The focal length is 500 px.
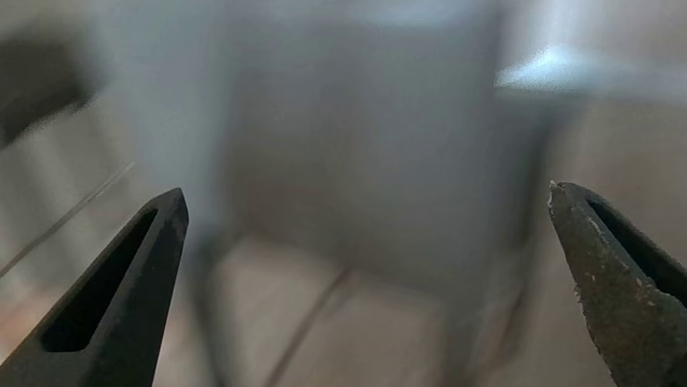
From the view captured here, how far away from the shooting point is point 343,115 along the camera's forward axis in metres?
0.326

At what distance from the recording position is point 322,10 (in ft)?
0.970

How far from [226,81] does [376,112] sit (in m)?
0.116

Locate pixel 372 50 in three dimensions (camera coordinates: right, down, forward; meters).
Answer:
(0.017, -0.084, 0.293)

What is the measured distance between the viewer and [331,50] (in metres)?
0.305

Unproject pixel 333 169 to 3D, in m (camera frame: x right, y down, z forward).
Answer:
(-0.007, -0.017, 0.352)

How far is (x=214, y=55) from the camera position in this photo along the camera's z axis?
34.6cm

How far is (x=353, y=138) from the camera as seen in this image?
1.087 ft

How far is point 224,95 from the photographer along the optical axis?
0.361 metres

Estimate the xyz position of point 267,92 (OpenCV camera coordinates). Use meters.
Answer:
(-0.053, -0.069, 0.343)

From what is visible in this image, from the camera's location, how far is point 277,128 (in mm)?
355

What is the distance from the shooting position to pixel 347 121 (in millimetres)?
327

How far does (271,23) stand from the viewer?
31.4 centimetres

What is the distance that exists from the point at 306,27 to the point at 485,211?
6.41 inches

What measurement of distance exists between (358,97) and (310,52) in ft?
0.135

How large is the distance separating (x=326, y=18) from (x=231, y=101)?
10.4 cm
